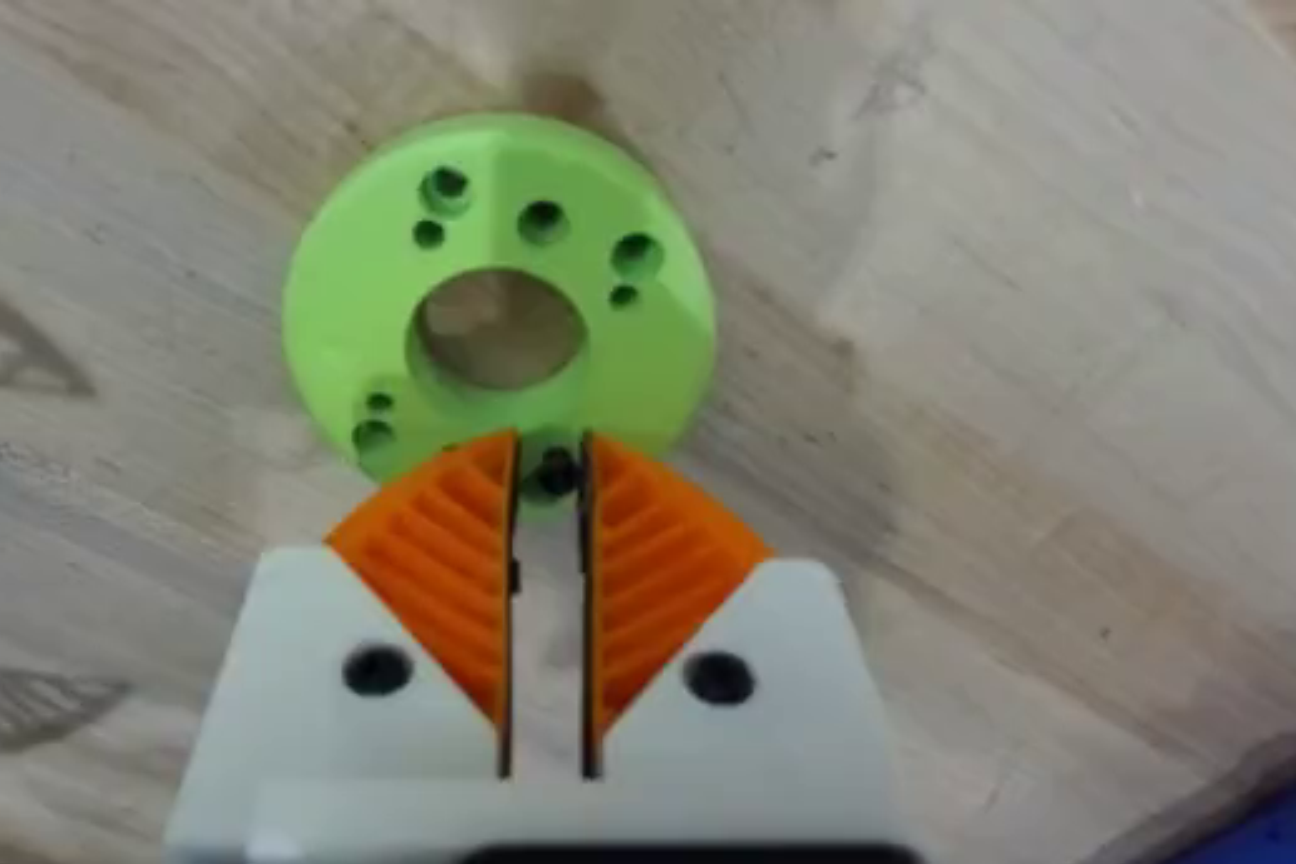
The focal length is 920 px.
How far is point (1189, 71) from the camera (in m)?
0.18
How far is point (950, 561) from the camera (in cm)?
24.1
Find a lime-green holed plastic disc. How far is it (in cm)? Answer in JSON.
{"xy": [498, 192], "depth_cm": 18.2}
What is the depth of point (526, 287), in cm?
19.2
